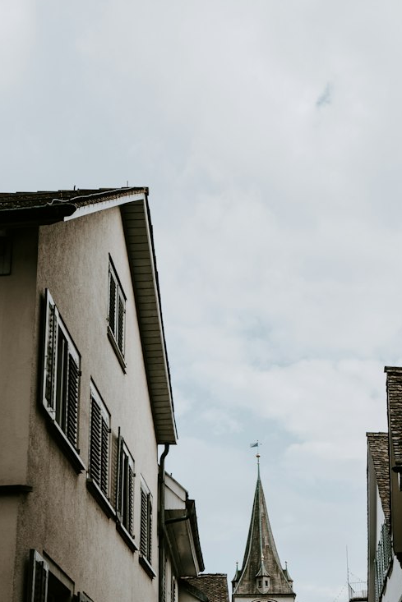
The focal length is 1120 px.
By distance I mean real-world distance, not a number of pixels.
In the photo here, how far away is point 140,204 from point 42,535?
7.57 m

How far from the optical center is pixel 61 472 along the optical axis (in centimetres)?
1240

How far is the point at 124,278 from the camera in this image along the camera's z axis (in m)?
18.1

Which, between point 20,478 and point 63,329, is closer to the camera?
point 20,478

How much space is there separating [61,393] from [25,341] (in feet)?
5.54

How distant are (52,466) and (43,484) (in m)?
0.49

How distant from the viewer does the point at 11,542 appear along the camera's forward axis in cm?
1036

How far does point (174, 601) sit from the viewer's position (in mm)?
25668

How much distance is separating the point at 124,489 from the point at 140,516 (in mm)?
2342

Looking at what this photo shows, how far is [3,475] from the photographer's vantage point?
34.9 feet

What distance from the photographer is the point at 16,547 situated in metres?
10.4

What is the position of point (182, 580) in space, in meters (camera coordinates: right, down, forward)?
(-0.43, 6.64, 26.55)

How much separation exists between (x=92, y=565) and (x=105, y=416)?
224 centimetres

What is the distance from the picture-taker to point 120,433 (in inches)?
678

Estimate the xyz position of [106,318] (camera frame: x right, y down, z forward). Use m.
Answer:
(-1.34, 0.25, 16.08)

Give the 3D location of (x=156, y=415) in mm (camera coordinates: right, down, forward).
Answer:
(-870, 2268, 22111)

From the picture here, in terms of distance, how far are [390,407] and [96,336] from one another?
6504mm

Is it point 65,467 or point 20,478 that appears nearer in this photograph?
point 20,478

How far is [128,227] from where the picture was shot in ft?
60.1

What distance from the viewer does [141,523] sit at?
19742mm
